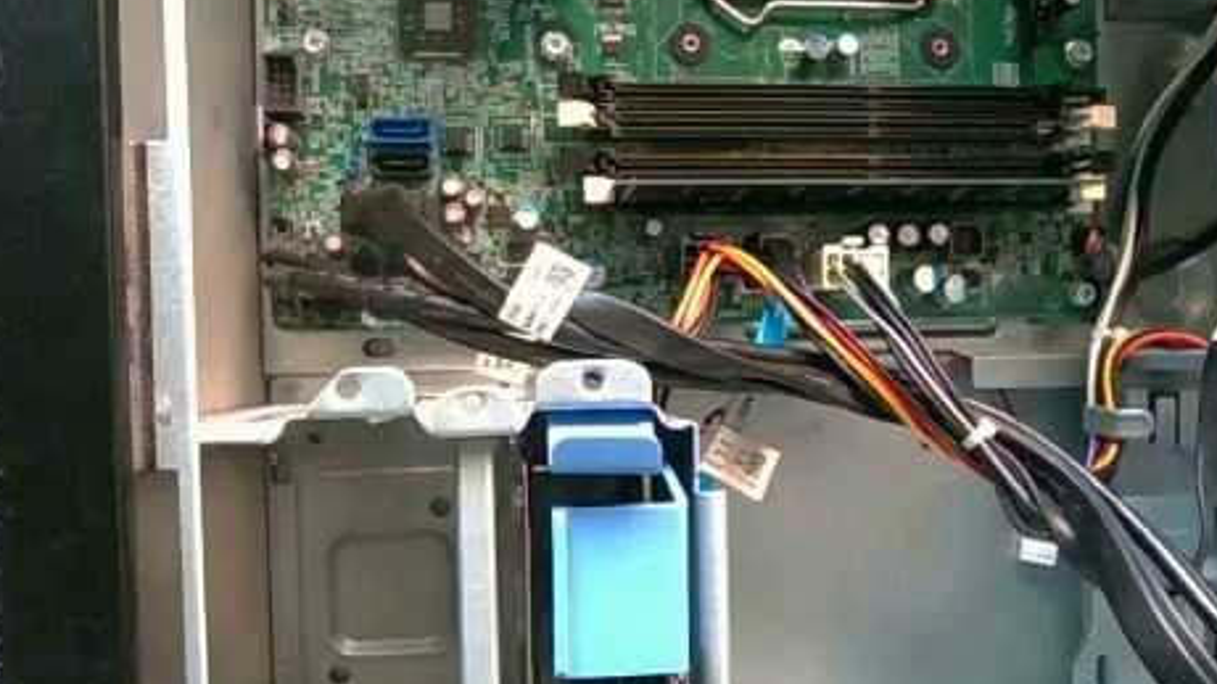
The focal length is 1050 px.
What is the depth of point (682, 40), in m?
0.297
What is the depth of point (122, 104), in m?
0.136
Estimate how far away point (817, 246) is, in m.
0.298
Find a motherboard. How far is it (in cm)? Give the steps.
Location: (642, 3)
Edge pixels: (260, 35), (1096, 35)
Apparent size = 1096 - 260 = 836 px
Actual size: about 24.4 cm
Distance from the camera = focal length * actual size / apparent size = 1050 * 24.4 / 836 = 30.6 cm
